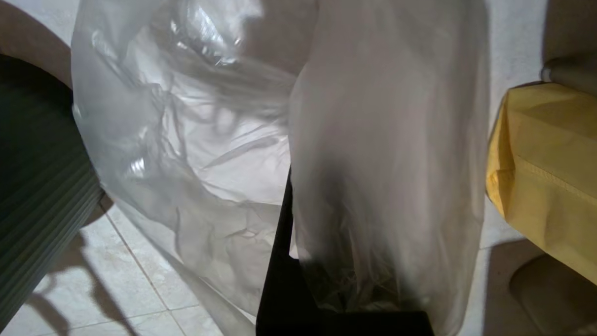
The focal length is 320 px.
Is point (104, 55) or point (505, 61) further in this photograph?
point (505, 61)

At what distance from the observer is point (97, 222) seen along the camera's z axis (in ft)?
1.31

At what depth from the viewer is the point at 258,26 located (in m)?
0.25

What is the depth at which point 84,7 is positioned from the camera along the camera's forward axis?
0.27 metres

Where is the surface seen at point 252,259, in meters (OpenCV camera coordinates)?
(-0.056, 0.110, 0.384)

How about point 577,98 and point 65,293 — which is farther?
point 65,293

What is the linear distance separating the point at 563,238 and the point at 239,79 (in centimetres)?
32.8

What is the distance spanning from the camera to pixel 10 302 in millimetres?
229

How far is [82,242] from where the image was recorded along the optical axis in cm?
41.3

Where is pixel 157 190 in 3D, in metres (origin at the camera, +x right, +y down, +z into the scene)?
(-0.145, 0.023, 0.324)

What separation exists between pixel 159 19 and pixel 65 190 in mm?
170

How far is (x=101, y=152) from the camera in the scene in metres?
0.29

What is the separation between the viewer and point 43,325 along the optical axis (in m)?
0.48

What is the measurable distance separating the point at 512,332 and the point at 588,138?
1.404 feet

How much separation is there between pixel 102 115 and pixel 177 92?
69mm

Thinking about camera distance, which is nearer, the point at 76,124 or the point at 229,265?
the point at 76,124

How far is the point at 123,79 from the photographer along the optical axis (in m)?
0.27

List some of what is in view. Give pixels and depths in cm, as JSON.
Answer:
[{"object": "bag", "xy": [195, 155], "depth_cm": 30.6}]
